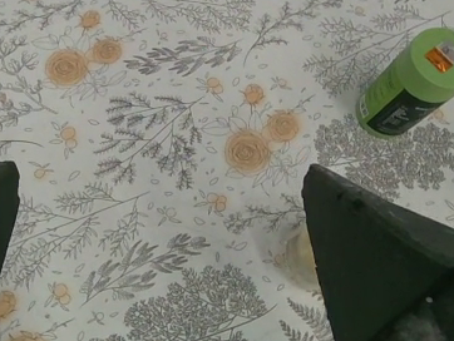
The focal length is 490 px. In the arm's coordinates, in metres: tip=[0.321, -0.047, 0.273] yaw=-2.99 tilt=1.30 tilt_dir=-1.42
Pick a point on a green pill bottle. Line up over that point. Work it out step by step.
Green pill bottle: at (439, 63)
Going straight down, the gripper lands at: (158, 273)
Error right in the picture ~ 0.197 m
Error up in the picture ~ 0.131 m
Picture right, in the arm's axes = (cos(yaw), sin(yaw)) = (cos(-2.99), sin(-2.99)) = (-0.989, -0.151)
Picture up, in the arm's axes = (-sin(yaw), cos(yaw)) = (0.151, -0.989)
Move = error right * picture right + error up * picture up = 0.197 * (-0.989, -0.151) + 0.131 * (0.151, -0.989) = (-0.175, -0.159) m
New position = tip + move = (0.321, -0.047) + (-0.175, -0.159) = (0.146, -0.206) m
Distance to move = sqrt((-0.175)**2 + (-0.159)**2) = 0.236 m
Already lined up (within 0.02 m)? 0.236 >= 0.02, so no
